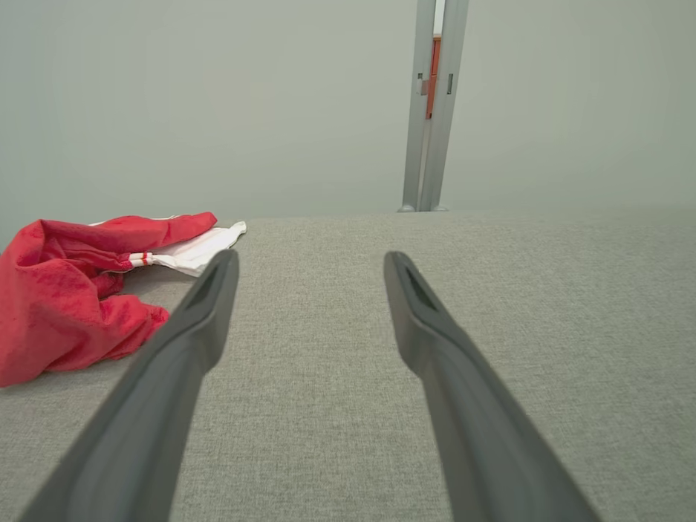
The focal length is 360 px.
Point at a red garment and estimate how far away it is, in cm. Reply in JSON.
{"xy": [50, 322], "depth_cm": 22.8}
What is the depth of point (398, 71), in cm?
65.3
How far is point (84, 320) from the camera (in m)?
0.232
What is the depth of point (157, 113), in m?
0.697
